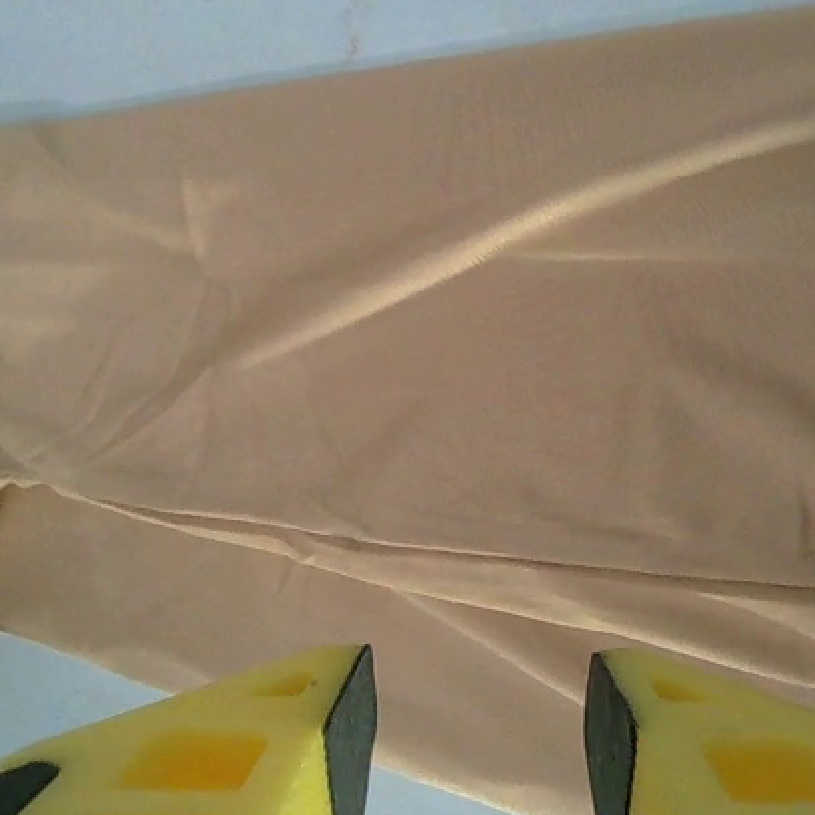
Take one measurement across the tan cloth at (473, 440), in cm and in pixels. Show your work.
Real size ≈ 21.2 cm
Opposite edges: (473, 56), (473, 796)
Size in pixels = 796 − 56 = 740 px
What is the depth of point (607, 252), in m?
0.180
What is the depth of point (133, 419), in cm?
26.7
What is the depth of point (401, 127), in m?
0.195
